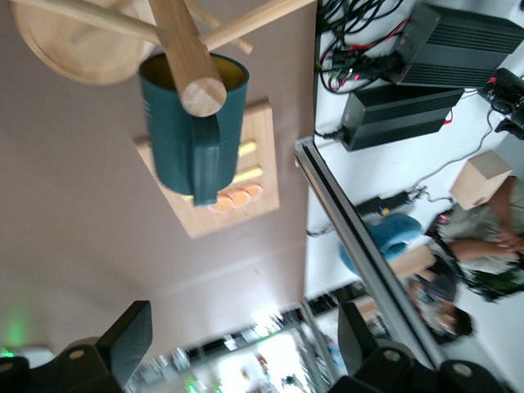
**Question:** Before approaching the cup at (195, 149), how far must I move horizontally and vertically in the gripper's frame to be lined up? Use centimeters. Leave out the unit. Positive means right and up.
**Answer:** (-3.0, 9.0)

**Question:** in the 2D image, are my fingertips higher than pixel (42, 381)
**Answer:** yes

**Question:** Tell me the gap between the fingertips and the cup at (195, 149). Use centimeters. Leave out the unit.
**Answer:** 9.9

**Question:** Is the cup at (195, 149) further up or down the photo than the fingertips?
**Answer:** up

